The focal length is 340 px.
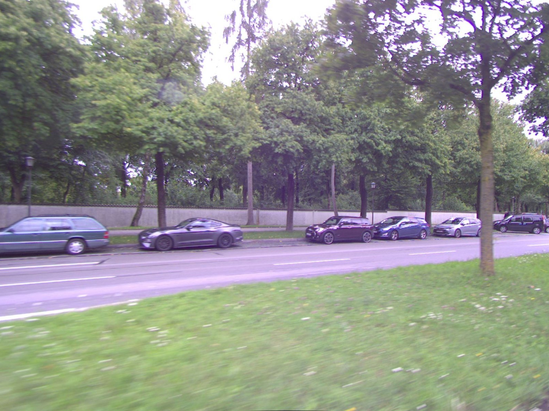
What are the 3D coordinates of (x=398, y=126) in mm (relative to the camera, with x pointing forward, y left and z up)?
(7620, -2846, 1749)

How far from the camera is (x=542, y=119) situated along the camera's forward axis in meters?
12.8

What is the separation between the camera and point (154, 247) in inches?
591

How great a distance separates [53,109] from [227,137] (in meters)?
7.22

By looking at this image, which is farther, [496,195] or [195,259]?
[496,195]

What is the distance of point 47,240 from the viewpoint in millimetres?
12837

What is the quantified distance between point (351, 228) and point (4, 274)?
15.4 metres

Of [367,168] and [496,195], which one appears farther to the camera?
[496,195]

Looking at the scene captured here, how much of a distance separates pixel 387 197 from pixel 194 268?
38.8m

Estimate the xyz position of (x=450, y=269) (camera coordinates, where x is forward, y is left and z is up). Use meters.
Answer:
(6.55, -3.50, -1.22)

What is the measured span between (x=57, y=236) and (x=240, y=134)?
7992mm

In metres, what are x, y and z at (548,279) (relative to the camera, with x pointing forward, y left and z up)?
(5.57, -4.71, -1.23)

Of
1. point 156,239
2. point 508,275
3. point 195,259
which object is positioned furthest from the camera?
point 156,239

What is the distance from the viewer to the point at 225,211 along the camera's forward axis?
31751 mm

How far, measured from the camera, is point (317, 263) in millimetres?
9815

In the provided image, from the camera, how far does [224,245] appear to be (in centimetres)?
1593

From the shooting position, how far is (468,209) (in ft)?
167

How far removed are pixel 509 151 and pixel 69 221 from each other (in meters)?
32.9

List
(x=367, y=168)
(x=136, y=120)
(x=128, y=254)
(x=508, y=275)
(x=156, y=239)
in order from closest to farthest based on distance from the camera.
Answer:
1. (x=508, y=275)
2. (x=128, y=254)
3. (x=136, y=120)
4. (x=156, y=239)
5. (x=367, y=168)

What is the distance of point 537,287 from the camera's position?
16.9 feet

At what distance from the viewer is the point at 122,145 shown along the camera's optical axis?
66.7 ft

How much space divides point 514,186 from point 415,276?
35.2 metres
